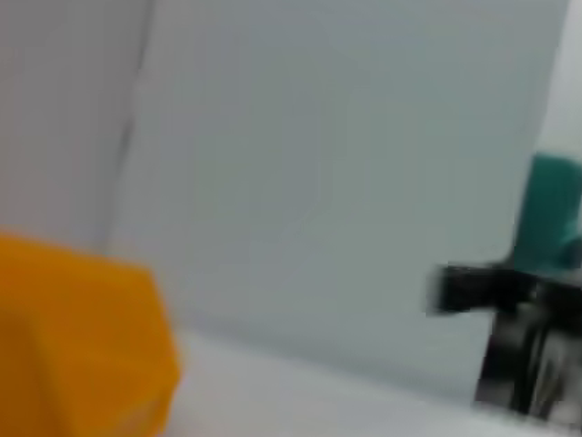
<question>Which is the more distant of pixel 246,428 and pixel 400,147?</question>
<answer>The more distant is pixel 400,147.</answer>
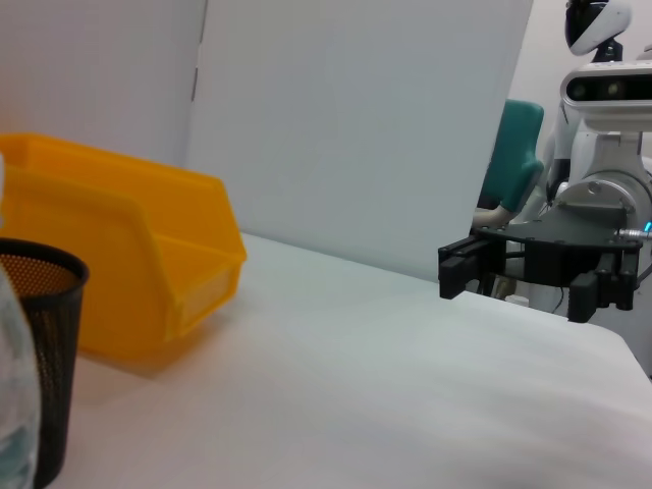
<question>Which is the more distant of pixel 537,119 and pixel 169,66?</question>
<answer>The more distant is pixel 537,119.</answer>
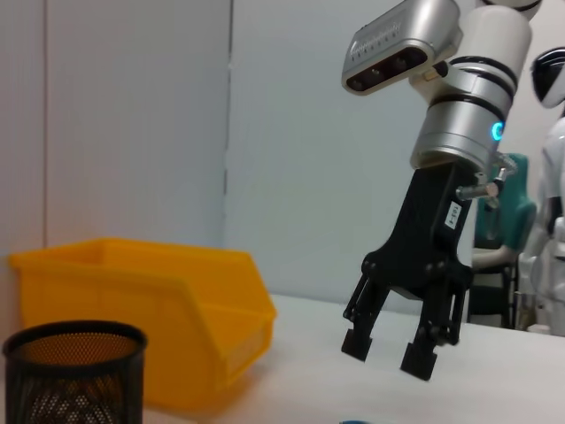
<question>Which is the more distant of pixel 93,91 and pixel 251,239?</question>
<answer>The more distant is pixel 251,239.</answer>
